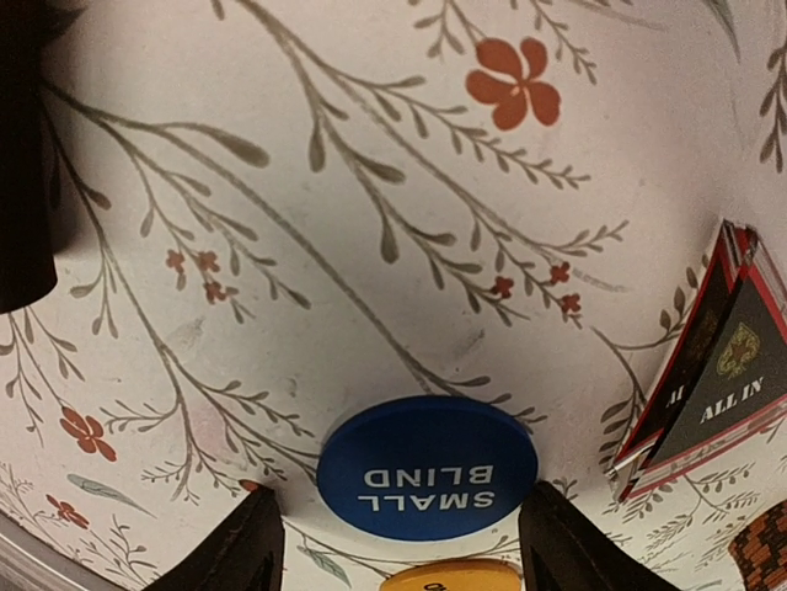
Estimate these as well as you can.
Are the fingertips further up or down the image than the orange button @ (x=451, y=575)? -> Up.
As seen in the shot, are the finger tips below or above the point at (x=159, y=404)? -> Below.
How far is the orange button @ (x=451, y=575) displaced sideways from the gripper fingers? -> Right by 1.5 centimeters.
